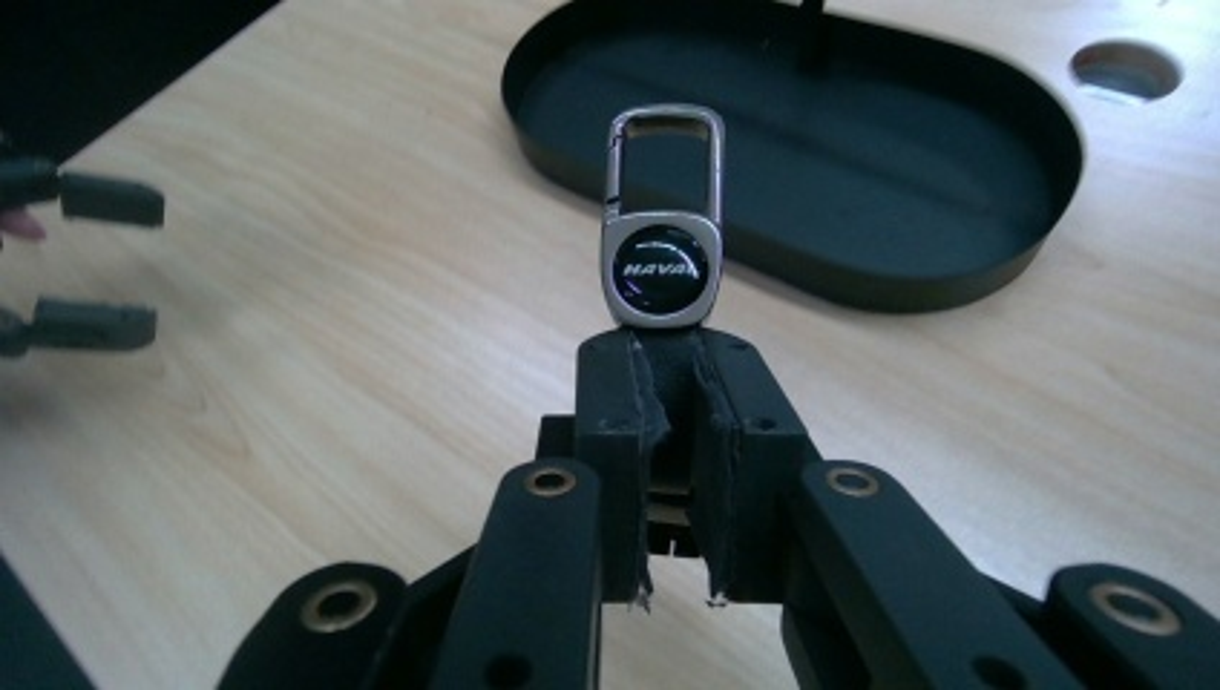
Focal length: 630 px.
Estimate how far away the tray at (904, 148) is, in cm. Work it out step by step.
Physical size ≈ 30.0 cm
Opposite edges: (507, 59), (1056, 220)
Size in the image = √((1056 - 507)² + (220 - 59)²) = 572 px
Depth = focal length × physical size / size in the image = 630 × 30.0 / 572 = 33.0 cm
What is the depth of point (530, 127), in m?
0.372
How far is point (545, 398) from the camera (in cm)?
28.4
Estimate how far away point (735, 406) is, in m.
0.084
